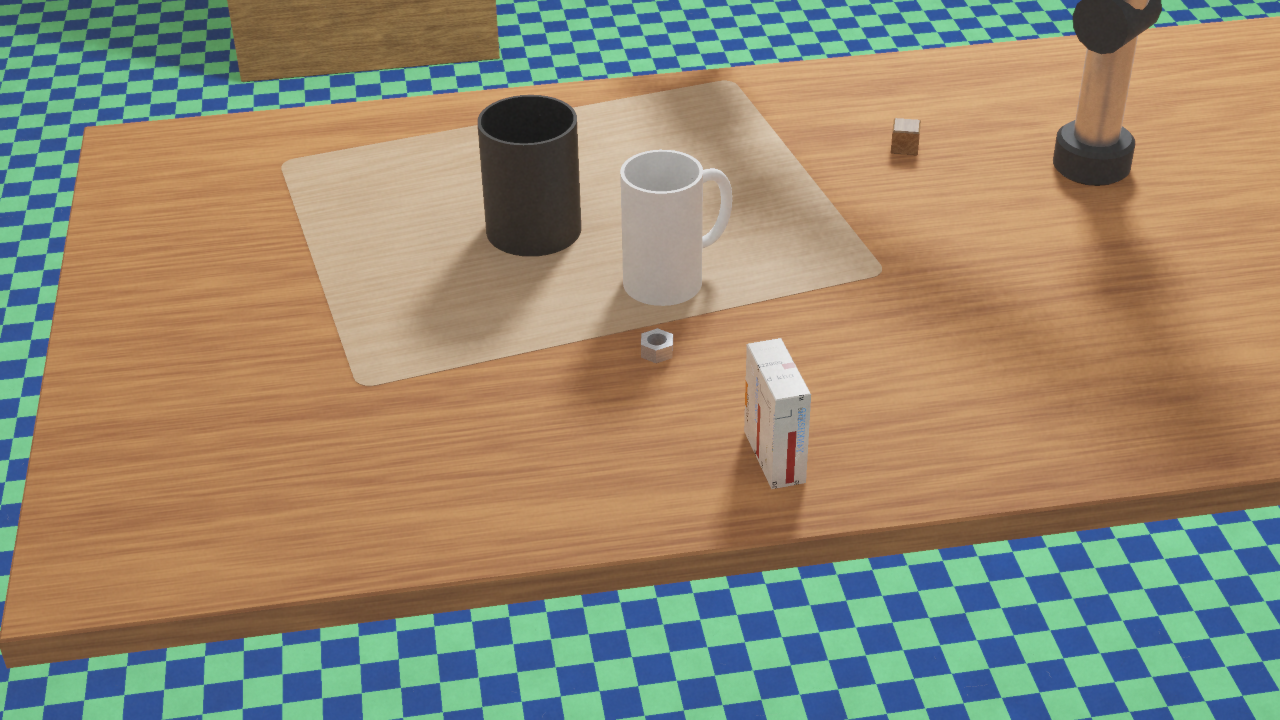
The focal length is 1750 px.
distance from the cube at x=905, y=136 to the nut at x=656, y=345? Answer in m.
0.39
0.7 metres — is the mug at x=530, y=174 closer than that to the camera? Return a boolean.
False
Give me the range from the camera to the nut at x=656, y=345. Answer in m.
1.42
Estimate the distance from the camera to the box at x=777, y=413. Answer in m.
1.26
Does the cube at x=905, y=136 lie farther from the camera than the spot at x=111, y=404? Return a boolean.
True
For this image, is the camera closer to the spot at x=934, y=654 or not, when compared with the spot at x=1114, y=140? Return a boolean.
False
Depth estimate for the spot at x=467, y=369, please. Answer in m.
1.42
